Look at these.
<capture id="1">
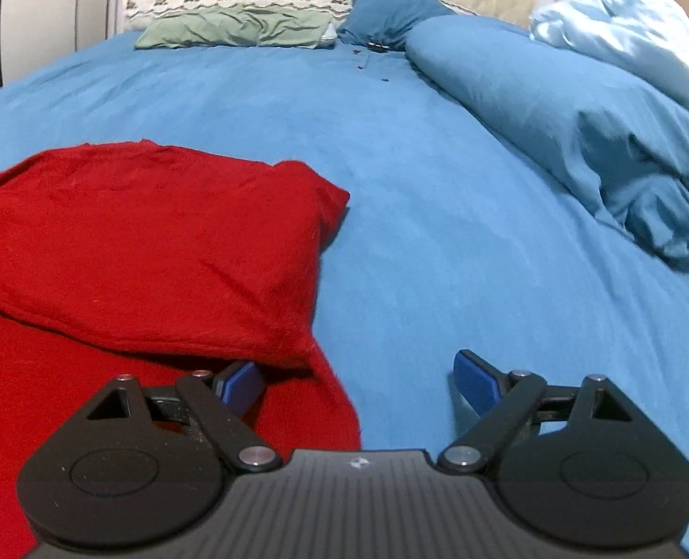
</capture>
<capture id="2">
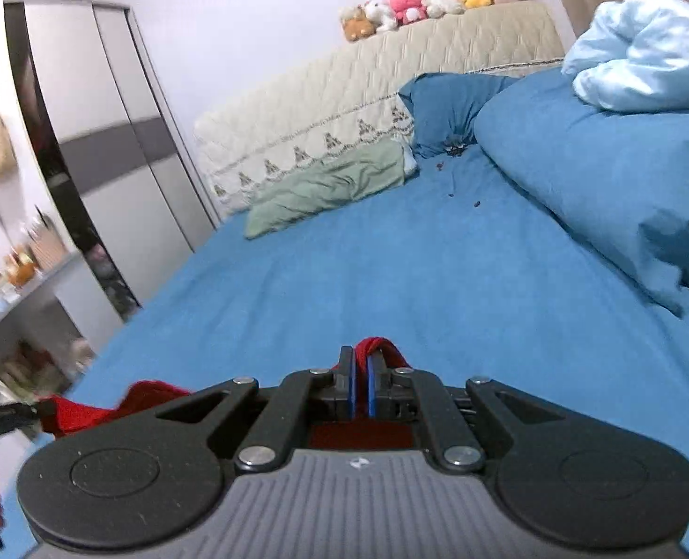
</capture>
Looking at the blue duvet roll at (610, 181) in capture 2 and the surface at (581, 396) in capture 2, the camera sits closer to the surface at (581, 396) in capture 2.
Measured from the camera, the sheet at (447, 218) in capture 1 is 23.9 centimeters away.
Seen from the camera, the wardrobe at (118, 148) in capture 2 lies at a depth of 130.1 centimeters.
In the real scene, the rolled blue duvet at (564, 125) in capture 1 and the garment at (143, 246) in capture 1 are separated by 38.4 centimeters, point to point.
